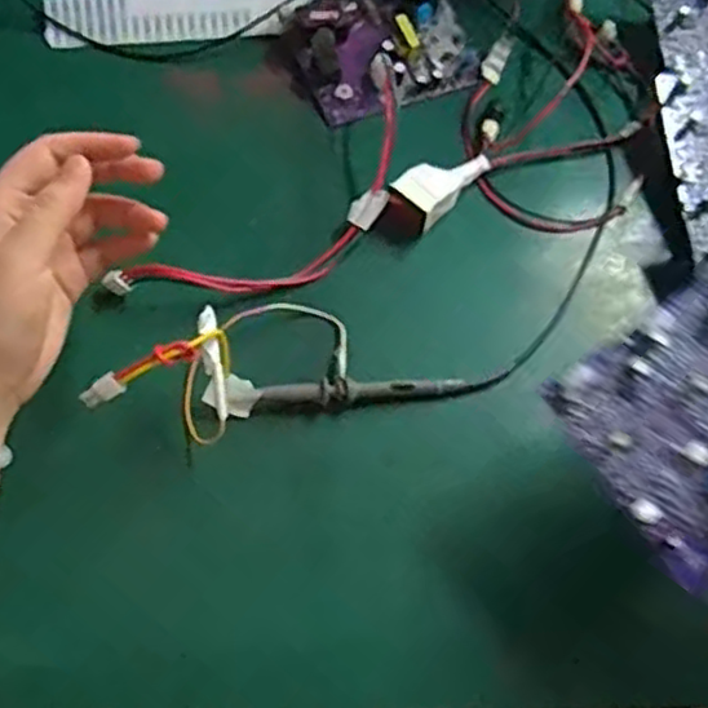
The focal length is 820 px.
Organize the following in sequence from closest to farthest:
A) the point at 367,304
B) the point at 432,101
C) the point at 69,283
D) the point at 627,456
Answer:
the point at 627,456
the point at 69,283
the point at 367,304
the point at 432,101

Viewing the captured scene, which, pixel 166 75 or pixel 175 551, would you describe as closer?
pixel 175 551

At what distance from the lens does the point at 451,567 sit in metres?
0.451

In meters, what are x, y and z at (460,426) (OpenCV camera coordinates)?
(0.060, 0.042, 0.467)

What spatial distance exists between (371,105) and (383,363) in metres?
0.195

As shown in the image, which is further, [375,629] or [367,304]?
[367,304]

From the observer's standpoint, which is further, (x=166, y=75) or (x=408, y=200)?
(x=166, y=75)

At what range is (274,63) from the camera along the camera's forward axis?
0.595 m

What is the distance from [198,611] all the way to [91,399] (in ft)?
0.423

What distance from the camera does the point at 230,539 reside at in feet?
1.464

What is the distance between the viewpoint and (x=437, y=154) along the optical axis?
0.571 metres

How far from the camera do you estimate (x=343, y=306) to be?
0.506m

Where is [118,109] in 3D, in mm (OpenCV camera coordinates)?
(-166, -171, 586)

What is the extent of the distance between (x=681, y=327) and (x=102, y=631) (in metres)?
0.328

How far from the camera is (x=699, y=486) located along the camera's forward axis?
1.227ft

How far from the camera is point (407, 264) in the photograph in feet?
1.720

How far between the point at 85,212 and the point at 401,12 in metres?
0.279

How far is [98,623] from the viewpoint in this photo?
42.0 cm

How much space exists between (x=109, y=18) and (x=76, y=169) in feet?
0.861

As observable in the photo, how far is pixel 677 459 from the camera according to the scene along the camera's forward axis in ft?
1.239

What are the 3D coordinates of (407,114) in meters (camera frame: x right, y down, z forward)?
(0.036, -0.162, 0.572)

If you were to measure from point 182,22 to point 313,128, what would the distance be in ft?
0.418

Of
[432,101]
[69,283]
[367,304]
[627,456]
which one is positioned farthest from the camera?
[432,101]
